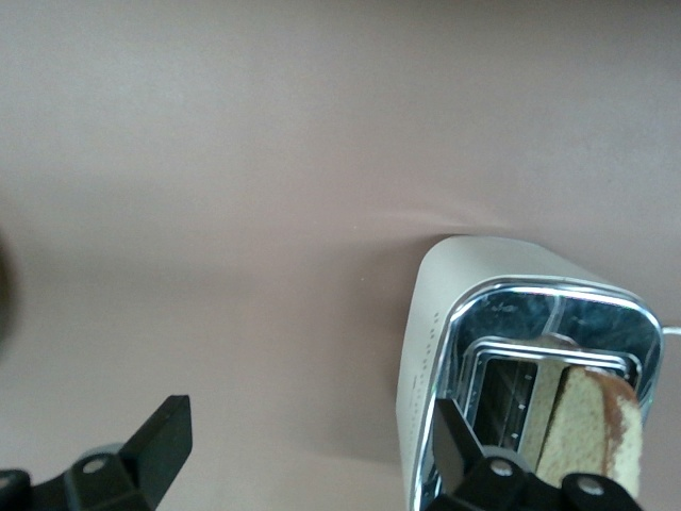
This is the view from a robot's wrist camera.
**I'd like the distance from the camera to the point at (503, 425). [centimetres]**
about 32.1 cm

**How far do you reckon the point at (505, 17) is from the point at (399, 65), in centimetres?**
about 11.0 cm

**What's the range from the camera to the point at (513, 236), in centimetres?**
about 44.3 cm

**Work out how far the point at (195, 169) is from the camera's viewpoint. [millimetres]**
about 443 mm

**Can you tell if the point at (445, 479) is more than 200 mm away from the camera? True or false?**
false

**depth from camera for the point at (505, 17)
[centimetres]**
about 39.4 cm

